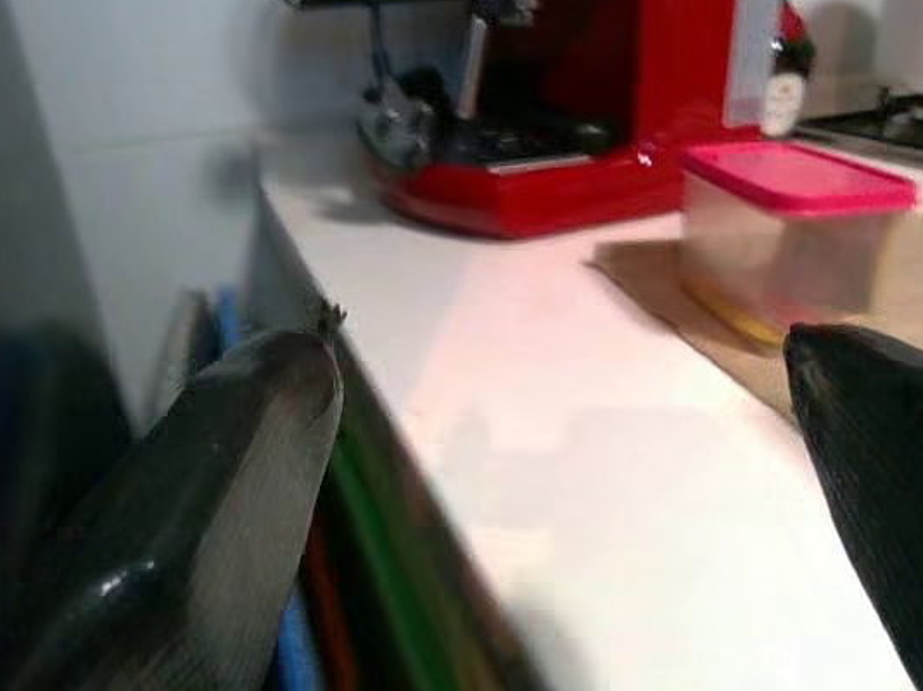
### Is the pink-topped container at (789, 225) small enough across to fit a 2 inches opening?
No

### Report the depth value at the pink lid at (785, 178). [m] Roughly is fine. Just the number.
0.28

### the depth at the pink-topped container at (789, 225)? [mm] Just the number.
263

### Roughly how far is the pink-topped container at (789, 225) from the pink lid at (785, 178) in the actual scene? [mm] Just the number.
29

